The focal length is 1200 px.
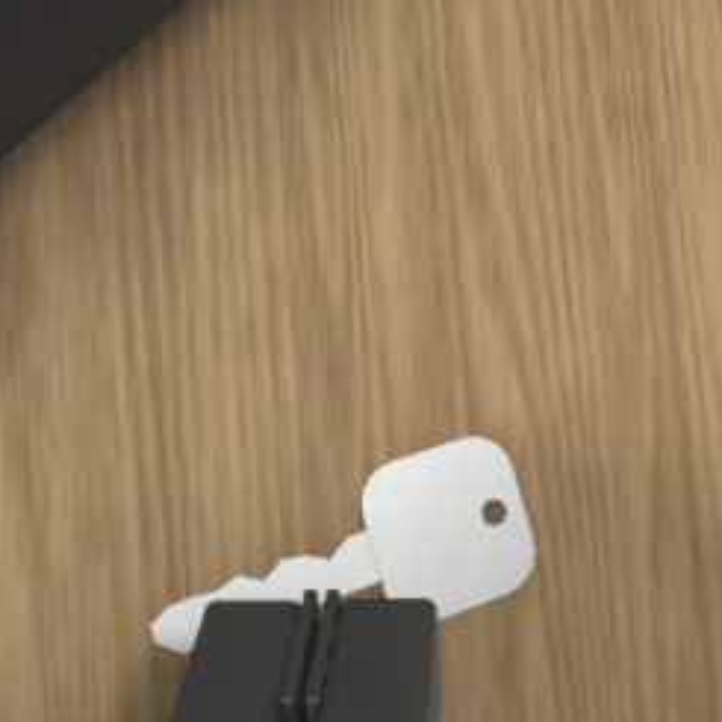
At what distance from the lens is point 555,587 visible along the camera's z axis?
0.18 metres

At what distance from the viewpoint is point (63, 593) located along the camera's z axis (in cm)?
16.7

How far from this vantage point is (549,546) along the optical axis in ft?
0.60

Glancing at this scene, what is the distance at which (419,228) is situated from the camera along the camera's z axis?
18.3 cm

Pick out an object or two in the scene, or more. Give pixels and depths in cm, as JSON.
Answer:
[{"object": "key", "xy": [402, 540], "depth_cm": 17.6}]

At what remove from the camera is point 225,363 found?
0.17 meters

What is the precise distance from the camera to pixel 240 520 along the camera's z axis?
0.569ft

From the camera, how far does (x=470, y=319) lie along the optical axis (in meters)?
0.18
